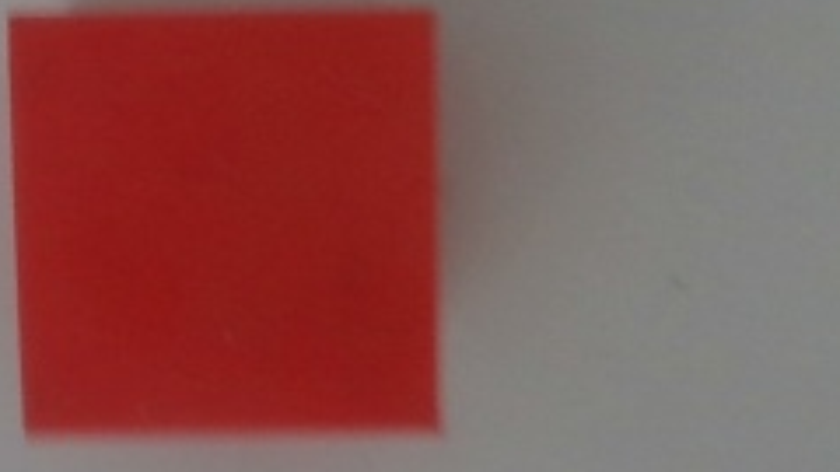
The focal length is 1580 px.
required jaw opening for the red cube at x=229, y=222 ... 5 centimeters
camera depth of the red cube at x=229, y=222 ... 18 centimeters
